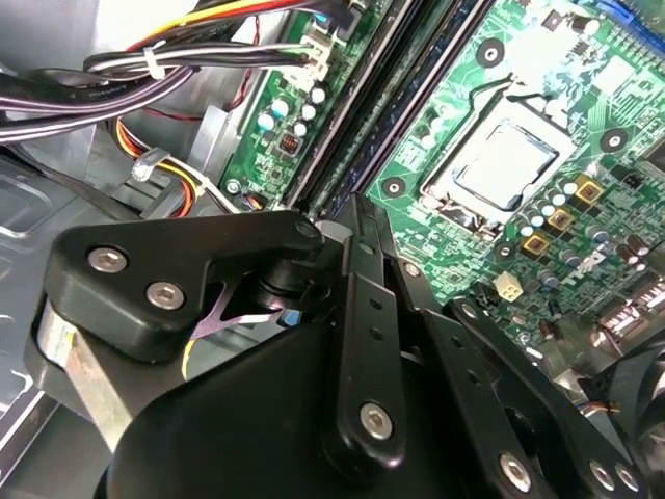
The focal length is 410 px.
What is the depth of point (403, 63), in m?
0.178
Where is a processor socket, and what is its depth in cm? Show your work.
Location: (509, 148)
Edge pixels: (465, 227), (538, 96)
Apparent size = sqrt((538 - 465)**2 + (227 - 96)**2) = 150 px
Actual size ~ 7.2 cm
Depth = focal length * actual size / apparent size = 410 * 7.2 / 150 = 19.7 cm
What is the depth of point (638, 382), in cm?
19.5
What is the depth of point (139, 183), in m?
0.230
